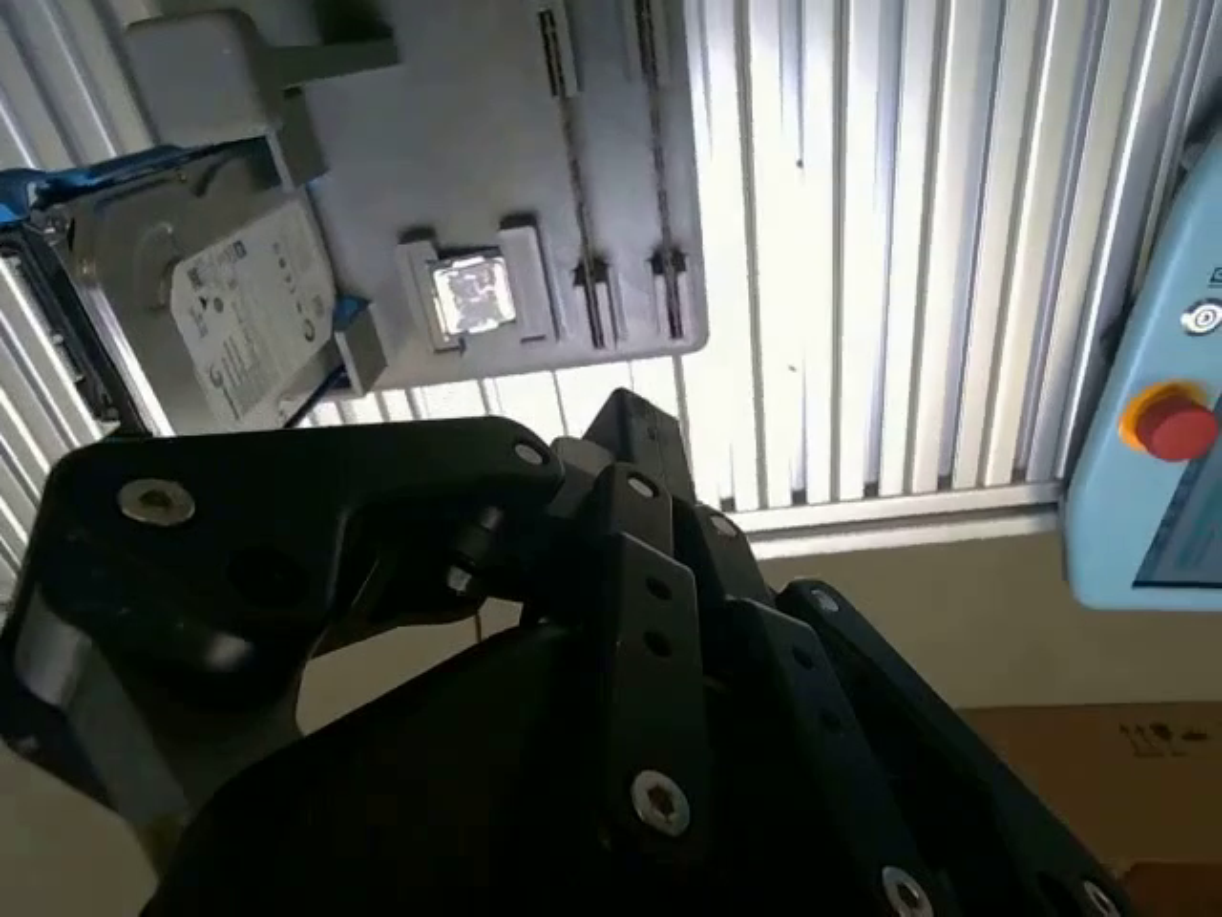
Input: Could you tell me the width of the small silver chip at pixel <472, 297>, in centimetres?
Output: I'd estimate 3.3 centimetres.
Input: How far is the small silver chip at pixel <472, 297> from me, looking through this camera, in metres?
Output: 0.348 metres or so.
